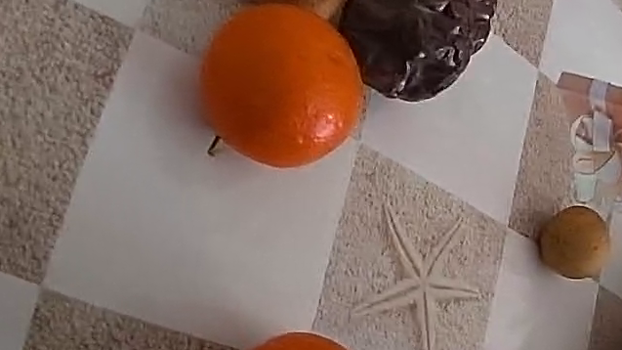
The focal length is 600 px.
### which is bigger, the small brown fruit at [572, 242] or the orange at [279, 75], in real life? Format: JSON
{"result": "orange"}

### If the orange at [279, 75] stays put, does the small brown fruit at [572, 242] need a nudge closer to the camera or farther from the camera to meet it? Format: JSON
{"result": "closer"}

### Can you tell me if the dark wrinkled date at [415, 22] is right or left of the orange at [279, 75] in this shot? Format: JSON
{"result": "right"}

### Toward the dark wrinkled date, does the orange at [279, 75] need to move up or down in the image? Format: JSON
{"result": "up"}

